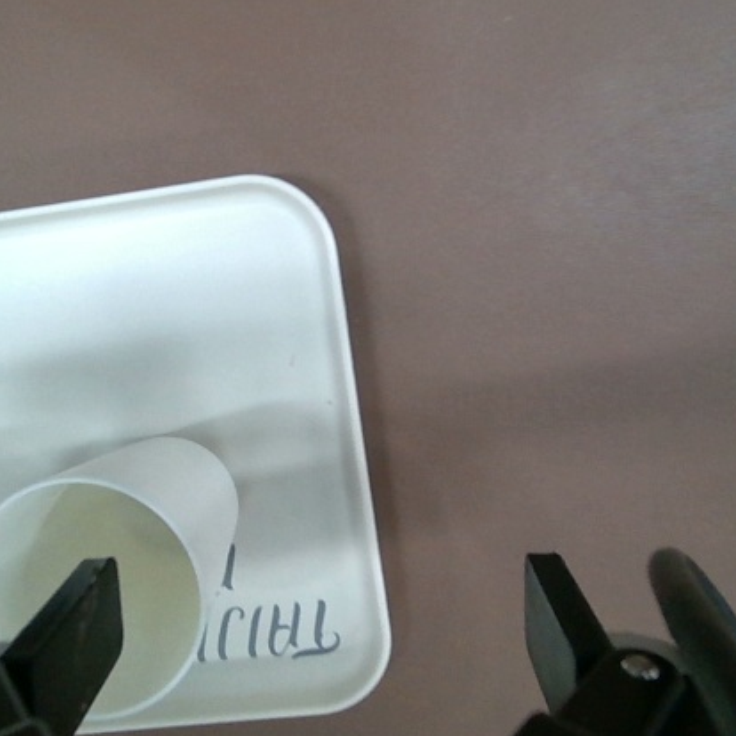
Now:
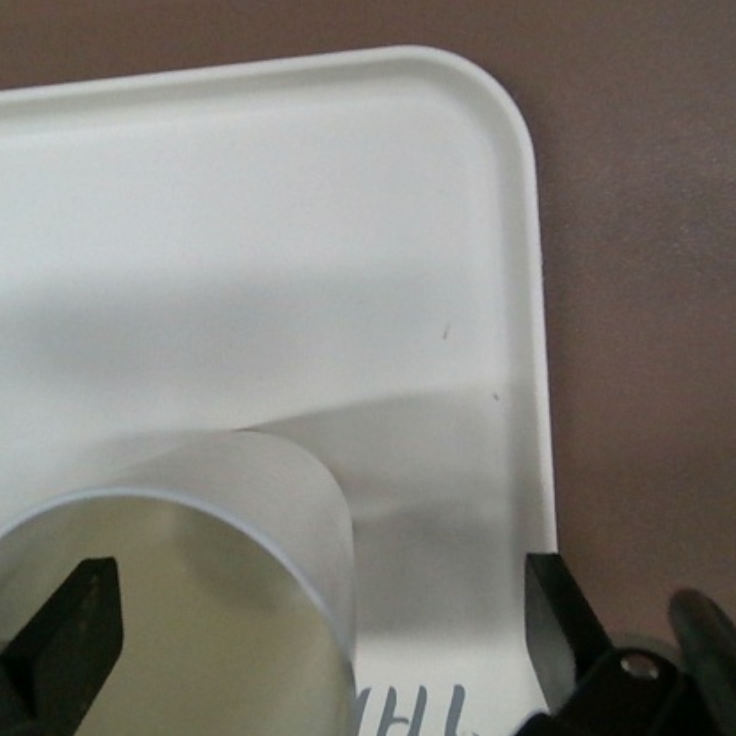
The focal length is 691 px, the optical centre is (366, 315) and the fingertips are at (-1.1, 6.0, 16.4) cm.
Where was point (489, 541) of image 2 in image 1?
[331, 495]
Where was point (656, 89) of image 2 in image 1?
[421, 191]
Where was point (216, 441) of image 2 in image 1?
[139, 446]
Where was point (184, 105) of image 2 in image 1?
[99, 219]
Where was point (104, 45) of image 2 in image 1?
[41, 179]
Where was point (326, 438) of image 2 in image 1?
[214, 435]
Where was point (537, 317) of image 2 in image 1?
[346, 350]
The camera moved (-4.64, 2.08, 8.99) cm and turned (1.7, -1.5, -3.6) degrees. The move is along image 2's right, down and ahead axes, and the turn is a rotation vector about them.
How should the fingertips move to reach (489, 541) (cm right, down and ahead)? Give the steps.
In image 1: (331, 495)
Lens distortion: small
Corrected for the turn = (331, 495) rotated by (-1.7, 1.5, 3.6) degrees = (337, 515)
Parallax in x = 337 - 489 = -152 px
Pixels from centre = 337 - 366 = -29 px
Depth = (focal length * move right - pixels from centre * move ahead) / parallax = (691 * (-4.64) - (-29) * 8.99) / (-152) = (-3206.24 - (-260.71)) / (-152) = -2945.53 / (-152) = 19.4 cm
Right of the camera = (x - centre x) * depth / focal length = (489 - 366) * 19.4 / 691 = 3.5 cm
Down from the camera = (y - centre y) * depth / focal length = (541 - 315) * 19.4 / 691 = 6.3 cm
Offset = (right, down, depth) - fingertips = (3.5, 6.3, 19.4) - (-1.1, 6.0, 16.4) = (4.6, 0.3, 3.0) cm
Between the fingers? no
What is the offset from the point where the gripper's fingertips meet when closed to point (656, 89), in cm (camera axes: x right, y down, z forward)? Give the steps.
In image 1: (421, 191)
Lens distortion: small
Corrected for the turn = (421, 191) rotated by (-1.7, 1.5, 3.6) degrees = (446, 216)
Parallax in x = 446 - 656 = -210 px
Pixels from centre = 446 - 366 = 80 px
Depth = (focal length * move right - pixels from centre * move ahead) / parallax = (691 * (-4.64) - 80 * 8.99) / (-210) = (-3206.24 - 719.2) / (-210) = -3925.44 / (-210) = 18.7 cm
Right of the camera = (x - centre x) * depth / focal length = (656 - 366) * 18.7 / 691 = 7.8 cm
Down from the camera = (y - centre y) * depth / focal length = (89 - 315) * 18.7 / 691 = -6.1 cm
Offset = (right, down, depth) - fingertips = (7.8, -6.1, 18.7) - (-1.1, 6.0, 16.4) = (8.9, -12.1, 2.3) cm
Between the fingers? no
